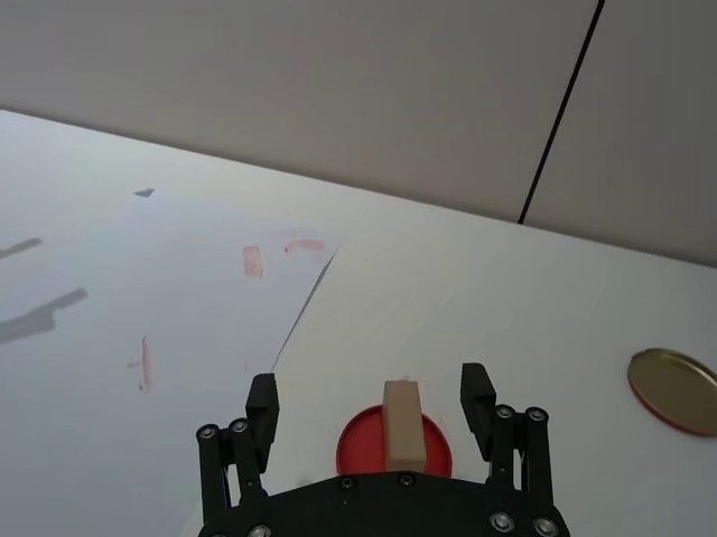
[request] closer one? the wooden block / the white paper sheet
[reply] the wooden block
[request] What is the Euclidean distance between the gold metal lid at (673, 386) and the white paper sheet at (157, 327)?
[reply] about 0.354 m
